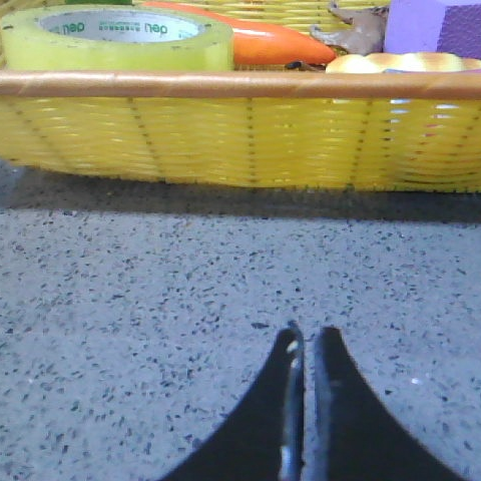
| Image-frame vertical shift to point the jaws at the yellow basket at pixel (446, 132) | Up |
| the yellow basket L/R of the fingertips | Right |
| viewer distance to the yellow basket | 7.8 in |
